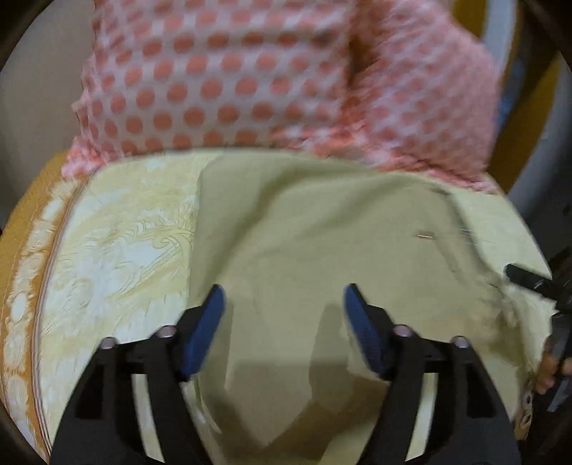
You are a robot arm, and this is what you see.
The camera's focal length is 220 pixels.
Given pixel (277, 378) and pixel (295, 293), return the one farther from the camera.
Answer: Pixel (295, 293).
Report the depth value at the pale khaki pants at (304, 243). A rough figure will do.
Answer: 17 cm.
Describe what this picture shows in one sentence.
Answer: A piece of khaki cloth lies spread over a pale patterned surface, with pink polka-dot fabric behind it and black gripper fingers in front.
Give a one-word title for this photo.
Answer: Laundry
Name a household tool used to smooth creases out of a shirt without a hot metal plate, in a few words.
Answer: A garment steamer
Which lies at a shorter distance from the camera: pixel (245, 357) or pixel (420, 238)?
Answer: Pixel (245, 357).
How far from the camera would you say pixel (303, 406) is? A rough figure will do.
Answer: 10 cm.
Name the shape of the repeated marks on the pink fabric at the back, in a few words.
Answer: Round dots
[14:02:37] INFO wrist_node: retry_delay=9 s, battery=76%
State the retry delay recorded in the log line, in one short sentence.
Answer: The retry delay is 9 s.
